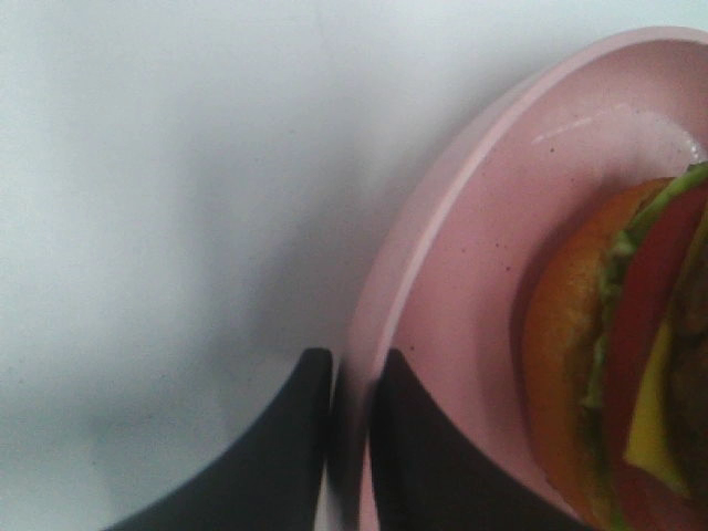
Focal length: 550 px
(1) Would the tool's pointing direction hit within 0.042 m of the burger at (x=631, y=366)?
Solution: No
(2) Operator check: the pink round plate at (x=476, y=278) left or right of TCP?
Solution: right
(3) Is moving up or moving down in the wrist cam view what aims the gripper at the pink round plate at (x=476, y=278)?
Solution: up
